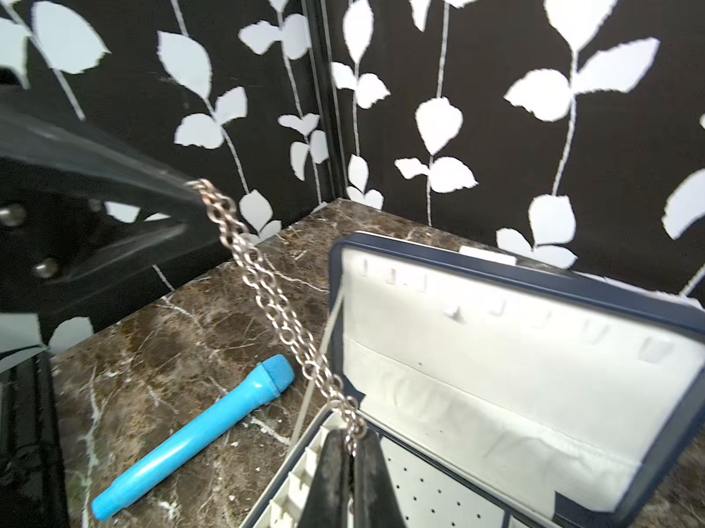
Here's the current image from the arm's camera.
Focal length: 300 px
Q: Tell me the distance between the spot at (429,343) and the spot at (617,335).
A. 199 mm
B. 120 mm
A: B.
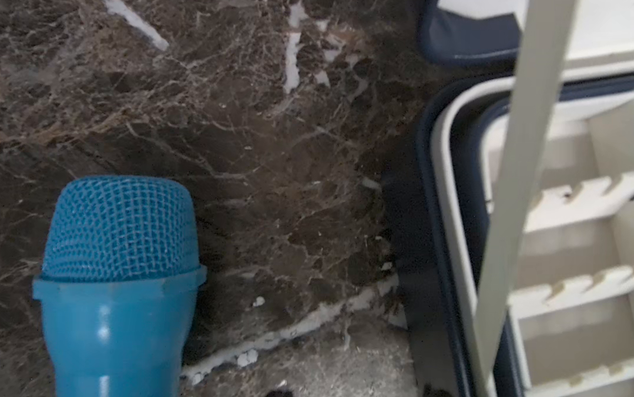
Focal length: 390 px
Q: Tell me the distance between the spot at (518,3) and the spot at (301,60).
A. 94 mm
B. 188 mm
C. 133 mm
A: A.
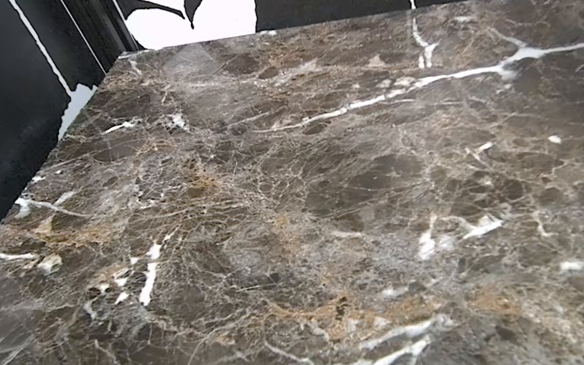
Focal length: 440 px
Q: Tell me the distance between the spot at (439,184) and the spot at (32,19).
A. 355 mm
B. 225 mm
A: A.
